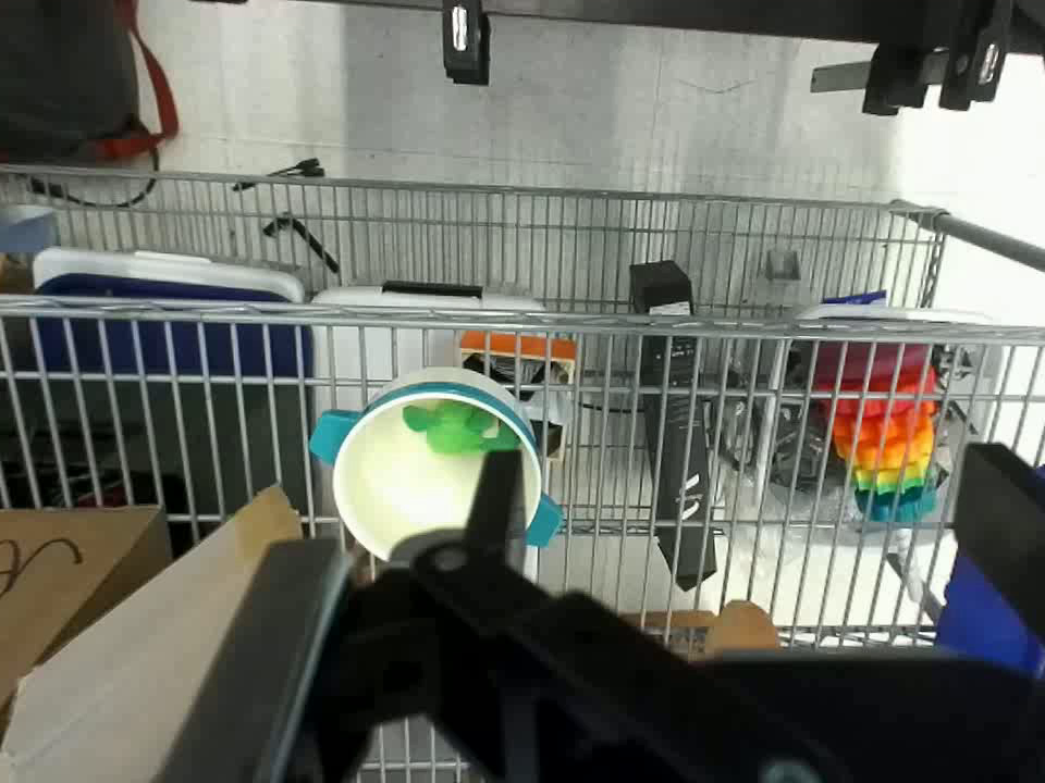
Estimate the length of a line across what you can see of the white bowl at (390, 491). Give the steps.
Real span ≈ 12.9 cm
Edge pixels: (336, 506), (536, 441)
Span in the image = sqrt((536 - 336)^2 + (506 - 441)^2) = 210 px
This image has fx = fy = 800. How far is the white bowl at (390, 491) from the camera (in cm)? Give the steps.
Depth = focal length * real span / span in the image = 800 * 12.9 / 210 = 49.1 cm
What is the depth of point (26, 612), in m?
0.437
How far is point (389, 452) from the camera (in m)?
0.511
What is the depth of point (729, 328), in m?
0.553
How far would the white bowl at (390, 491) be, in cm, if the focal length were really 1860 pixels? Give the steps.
Depth = focal length * real span / span in the image = 1860 * 12.9 / 210 = 114.3 cm
